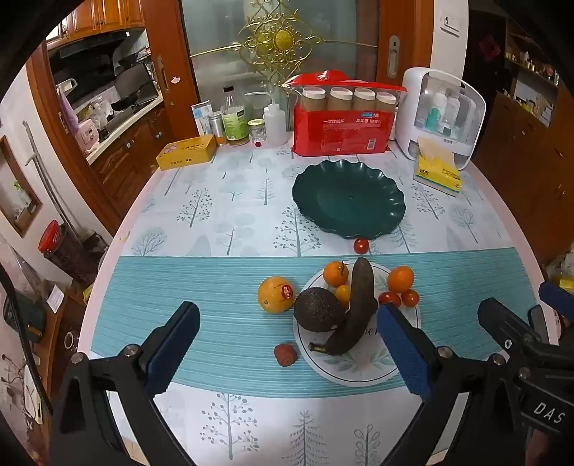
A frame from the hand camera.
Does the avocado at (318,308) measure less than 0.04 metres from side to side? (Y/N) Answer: N
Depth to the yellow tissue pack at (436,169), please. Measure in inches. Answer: Somewhere near 17.6 inches.
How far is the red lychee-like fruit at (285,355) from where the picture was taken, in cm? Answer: The red lychee-like fruit at (285,355) sits about 25.6 centimetres away.
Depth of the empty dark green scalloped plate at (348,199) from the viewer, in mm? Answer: Around 452 millimetres.
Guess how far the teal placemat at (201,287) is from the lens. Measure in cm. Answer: Maybe 35.2 centimetres.
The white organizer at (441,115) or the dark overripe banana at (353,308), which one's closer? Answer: The dark overripe banana is closer.
